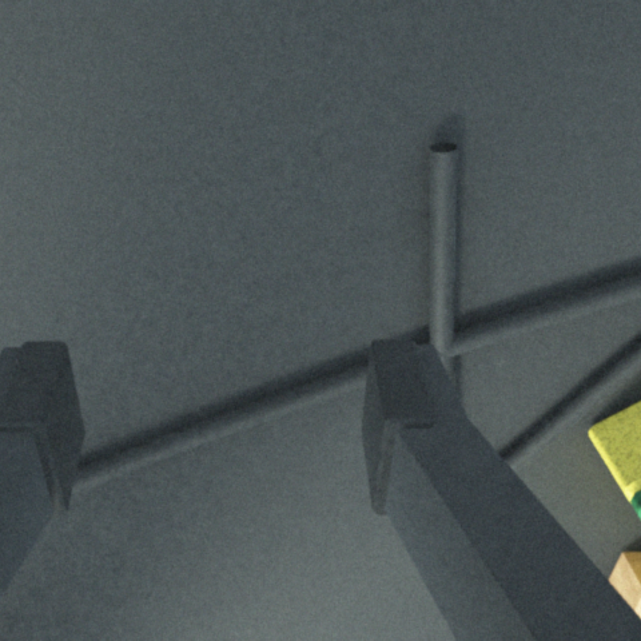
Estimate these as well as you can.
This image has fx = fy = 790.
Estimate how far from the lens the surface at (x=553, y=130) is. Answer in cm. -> 16.6 centimeters from the camera.
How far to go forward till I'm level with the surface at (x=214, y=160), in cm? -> Looks like 6.0 centimeters.
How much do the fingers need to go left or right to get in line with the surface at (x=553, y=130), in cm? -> It's 6.8 centimeters to the right.
